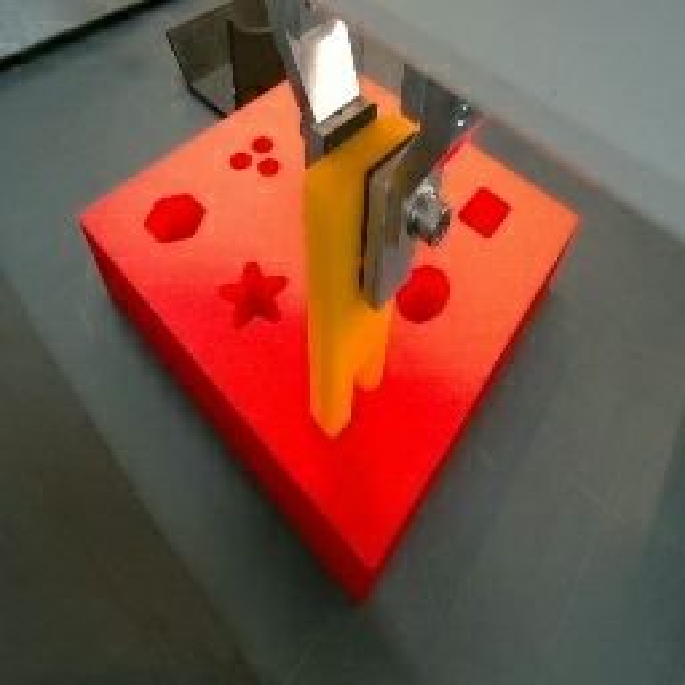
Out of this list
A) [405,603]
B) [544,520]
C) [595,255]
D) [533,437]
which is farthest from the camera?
[595,255]

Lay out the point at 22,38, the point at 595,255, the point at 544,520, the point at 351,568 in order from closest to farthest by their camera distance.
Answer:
the point at 351,568 → the point at 544,520 → the point at 595,255 → the point at 22,38

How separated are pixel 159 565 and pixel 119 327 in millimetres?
130

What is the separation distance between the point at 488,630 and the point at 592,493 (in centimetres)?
9.2

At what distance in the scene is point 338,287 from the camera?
146 millimetres

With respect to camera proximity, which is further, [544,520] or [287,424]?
[544,520]

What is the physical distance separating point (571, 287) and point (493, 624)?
20.5 centimetres

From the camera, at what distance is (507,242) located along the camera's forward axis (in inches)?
10.36

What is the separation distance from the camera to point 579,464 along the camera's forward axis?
25.1 cm

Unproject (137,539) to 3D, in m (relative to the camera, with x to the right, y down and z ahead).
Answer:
(-0.097, 0.072, 0.205)

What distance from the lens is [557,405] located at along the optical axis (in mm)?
269

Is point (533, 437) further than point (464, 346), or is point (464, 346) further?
point (533, 437)

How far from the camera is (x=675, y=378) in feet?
0.936

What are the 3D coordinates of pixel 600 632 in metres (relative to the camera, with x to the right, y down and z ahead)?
(0.134, 0.108, 0.209)

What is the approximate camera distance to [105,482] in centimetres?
21.8

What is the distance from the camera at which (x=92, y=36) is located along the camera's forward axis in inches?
17.78

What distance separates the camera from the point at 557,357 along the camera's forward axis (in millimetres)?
288

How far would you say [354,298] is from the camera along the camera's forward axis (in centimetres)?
15.7

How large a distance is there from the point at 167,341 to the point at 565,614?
9.34 inches

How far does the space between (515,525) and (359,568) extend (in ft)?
0.341

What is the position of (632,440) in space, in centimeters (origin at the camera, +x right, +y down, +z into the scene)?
(18.8, 4.5, 26.1)

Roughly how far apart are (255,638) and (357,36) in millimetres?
478
